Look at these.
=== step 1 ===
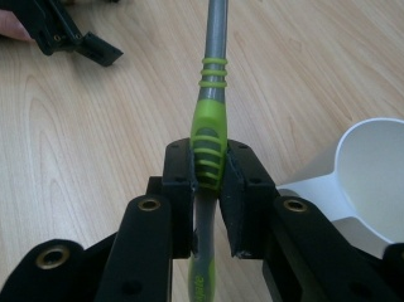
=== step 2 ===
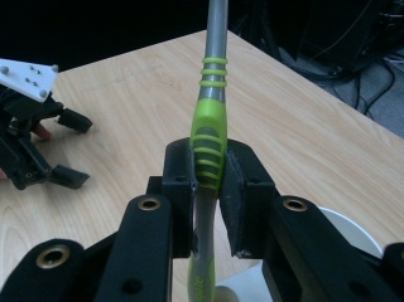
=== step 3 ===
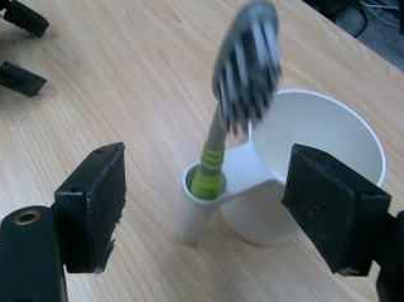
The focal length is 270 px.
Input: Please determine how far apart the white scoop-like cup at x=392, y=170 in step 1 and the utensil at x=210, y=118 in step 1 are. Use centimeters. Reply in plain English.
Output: The estimated distance from the utensil at x=210, y=118 in step 1 to the white scoop-like cup at x=392, y=170 in step 1 is 15.8 cm.
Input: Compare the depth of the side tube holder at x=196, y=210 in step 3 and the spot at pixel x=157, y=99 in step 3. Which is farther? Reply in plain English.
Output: Measured from the camera, the farther of the side tube holder at x=196, y=210 in step 3 and the spot at pixel x=157, y=99 in step 3 is the spot at pixel x=157, y=99 in step 3.
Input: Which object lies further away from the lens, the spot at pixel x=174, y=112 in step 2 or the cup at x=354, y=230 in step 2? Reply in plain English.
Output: Checking the spot at pixel x=174, y=112 in step 2 against the cup at x=354, y=230 in step 2, the farther from the camera turns out to be the spot at pixel x=174, y=112 in step 2.
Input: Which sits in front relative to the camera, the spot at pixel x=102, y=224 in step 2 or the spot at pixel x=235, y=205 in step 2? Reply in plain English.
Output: Of the spot at pixel x=235, y=205 in step 2 and the spot at pixel x=102, y=224 in step 2, the one nearer the lens is the spot at pixel x=235, y=205 in step 2.
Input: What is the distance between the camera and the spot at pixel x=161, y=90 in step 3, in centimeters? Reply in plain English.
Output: From where the picture was taken, the spot at pixel x=161, y=90 in step 3 is about 28.9 cm away.
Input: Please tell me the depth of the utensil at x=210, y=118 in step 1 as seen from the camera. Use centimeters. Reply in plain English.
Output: The distance between the lens and the utensil at x=210, y=118 in step 1 is 9.3 cm.
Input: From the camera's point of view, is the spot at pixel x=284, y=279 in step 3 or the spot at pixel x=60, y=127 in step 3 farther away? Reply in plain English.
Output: Comparing how far the spot at pixel x=60, y=127 in step 3 and the spot at pixel x=284, y=279 in step 3 are from the camera, the farther is the spot at pixel x=60, y=127 in step 3.
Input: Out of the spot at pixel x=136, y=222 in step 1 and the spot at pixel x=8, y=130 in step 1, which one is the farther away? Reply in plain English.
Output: Between the spot at pixel x=136, y=222 in step 1 and the spot at pixel x=8, y=130 in step 1, the greater distance from the camera belongs to the spot at pixel x=8, y=130 in step 1.
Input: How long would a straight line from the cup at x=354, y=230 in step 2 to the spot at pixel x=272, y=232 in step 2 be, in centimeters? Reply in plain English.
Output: The cup at x=354, y=230 in step 2 and the spot at pixel x=272, y=232 in step 2 sit about 14.2 cm from each other.
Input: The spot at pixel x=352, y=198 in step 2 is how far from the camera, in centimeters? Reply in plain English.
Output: Seen from the camera, the spot at pixel x=352, y=198 in step 2 lies at a depth of 31.9 cm.
